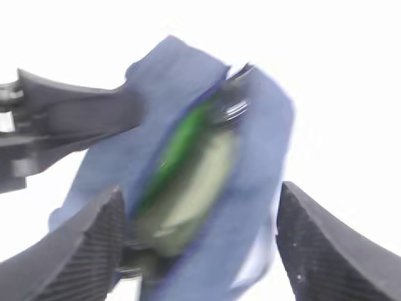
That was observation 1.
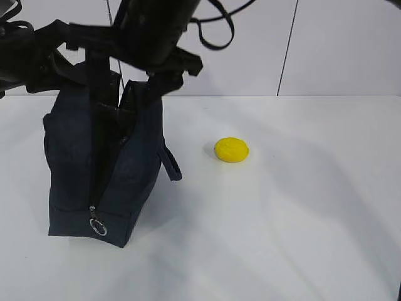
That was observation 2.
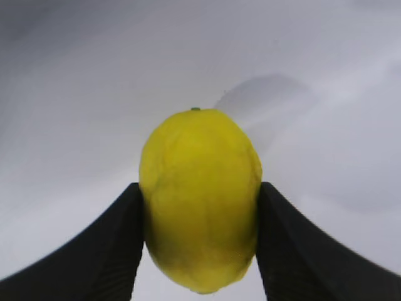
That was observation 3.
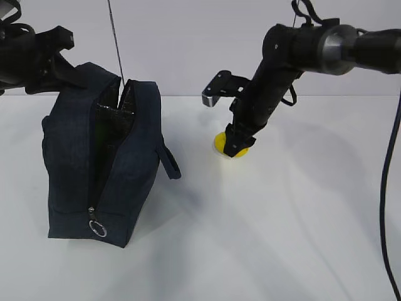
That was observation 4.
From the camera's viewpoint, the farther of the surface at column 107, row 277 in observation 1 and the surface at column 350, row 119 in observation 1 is the surface at column 350, row 119 in observation 1.
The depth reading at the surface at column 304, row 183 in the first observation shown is 0.327 metres.
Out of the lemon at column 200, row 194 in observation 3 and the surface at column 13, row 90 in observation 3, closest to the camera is the lemon at column 200, row 194 in observation 3.
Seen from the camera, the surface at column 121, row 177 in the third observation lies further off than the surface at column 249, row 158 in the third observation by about 0.048 metres.
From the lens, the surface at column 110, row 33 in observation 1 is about 0.412 metres away.
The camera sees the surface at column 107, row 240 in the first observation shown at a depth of 0.101 metres.
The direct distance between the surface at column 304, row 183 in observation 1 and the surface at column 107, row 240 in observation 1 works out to 0.266 metres.
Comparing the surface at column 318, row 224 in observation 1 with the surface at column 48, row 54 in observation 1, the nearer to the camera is the surface at column 318, row 224 in observation 1.
